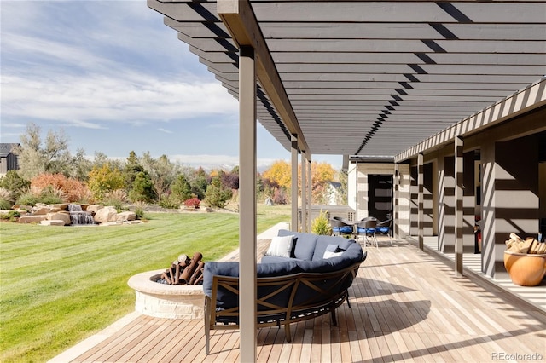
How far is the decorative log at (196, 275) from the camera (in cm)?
548.8
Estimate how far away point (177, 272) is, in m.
5.46
